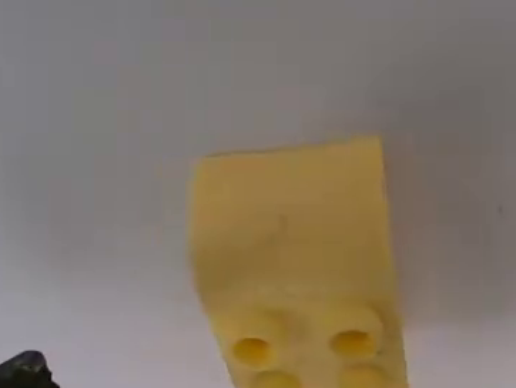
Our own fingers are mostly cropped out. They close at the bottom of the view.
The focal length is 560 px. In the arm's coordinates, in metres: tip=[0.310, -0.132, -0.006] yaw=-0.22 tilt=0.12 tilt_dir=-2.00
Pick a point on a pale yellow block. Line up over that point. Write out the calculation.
Pale yellow block: at (292, 241)
Where the gripper would land: (314, 368)
Offset right in the picture ≈ -0.003 m
Offset up in the picture ≈ 0.027 m
Picture right, in the arm's axes = (cos(yaw), sin(yaw)) = (cos(-0.22), sin(-0.22)) = (0.976, -0.218)
Picture up, in the arm's axes = (-sin(yaw), cos(yaw)) = (0.218, 0.976)
Move = offset right × picture right + offset up × picture up = -0.003 × (0.976, -0.218) + 0.027 × (0.218, 0.976) = (0.003, 0.027) m
Target = tip + move = (0.310, -0.132) + (0.003, 0.027) = (0.313, -0.105) m
Length of the move = √(0.003² + 0.027²) = 0.027 m
Lined up already (within 0.02 m)? 0.027 ≥ 0.02, so no
